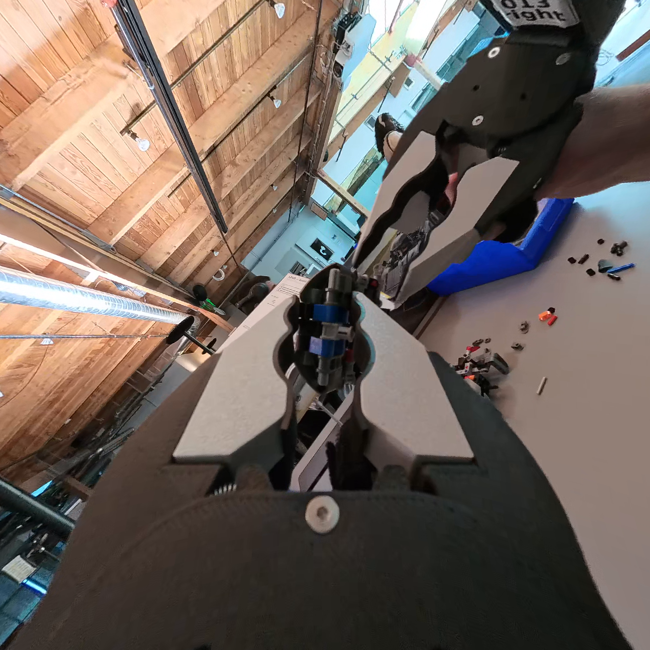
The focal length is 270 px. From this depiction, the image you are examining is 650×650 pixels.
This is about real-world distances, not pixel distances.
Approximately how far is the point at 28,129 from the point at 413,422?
3236 mm

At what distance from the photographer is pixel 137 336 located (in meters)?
4.77

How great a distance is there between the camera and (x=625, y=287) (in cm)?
32.7

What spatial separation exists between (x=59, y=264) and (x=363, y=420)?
4226mm

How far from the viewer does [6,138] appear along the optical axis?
6.391 ft

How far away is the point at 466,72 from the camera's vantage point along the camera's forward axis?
0.570ft

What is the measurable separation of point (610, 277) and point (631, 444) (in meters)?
0.23

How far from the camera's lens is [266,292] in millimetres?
1709

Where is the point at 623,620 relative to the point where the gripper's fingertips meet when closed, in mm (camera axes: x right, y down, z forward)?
(191, 205, 24)

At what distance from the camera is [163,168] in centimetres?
329.8

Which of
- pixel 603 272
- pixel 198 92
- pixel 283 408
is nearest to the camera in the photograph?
pixel 283 408

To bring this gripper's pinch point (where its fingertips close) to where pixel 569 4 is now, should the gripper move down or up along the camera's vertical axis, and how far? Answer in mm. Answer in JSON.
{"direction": "up", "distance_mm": 127}

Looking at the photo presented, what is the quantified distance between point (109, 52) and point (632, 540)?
11.485 ft

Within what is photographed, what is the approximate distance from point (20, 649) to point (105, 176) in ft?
13.12

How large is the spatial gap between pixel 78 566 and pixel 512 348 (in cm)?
48.4

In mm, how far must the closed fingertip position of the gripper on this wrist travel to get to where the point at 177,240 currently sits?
5128

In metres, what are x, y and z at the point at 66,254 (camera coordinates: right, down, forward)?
(-1.781, -0.488, 1.876)

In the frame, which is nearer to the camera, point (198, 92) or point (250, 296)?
point (250, 296)

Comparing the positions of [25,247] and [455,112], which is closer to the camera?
[455,112]

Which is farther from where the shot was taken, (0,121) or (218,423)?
(0,121)

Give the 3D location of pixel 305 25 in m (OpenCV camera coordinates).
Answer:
(-0.260, -4.077, 3.713)

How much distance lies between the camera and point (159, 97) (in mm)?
2276

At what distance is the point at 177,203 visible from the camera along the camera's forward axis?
420.7 centimetres

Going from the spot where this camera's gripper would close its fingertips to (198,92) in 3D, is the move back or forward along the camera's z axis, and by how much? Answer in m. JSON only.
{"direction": "forward", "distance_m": 3.021}

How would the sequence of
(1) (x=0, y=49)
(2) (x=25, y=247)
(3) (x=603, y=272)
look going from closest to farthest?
(3) (x=603, y=272) → (2) (x=25, y=247) → (1) (x=0, y=49)

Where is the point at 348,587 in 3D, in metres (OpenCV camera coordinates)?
(0.004, 0.040, 0.041)

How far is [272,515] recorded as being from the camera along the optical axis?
4.9cm
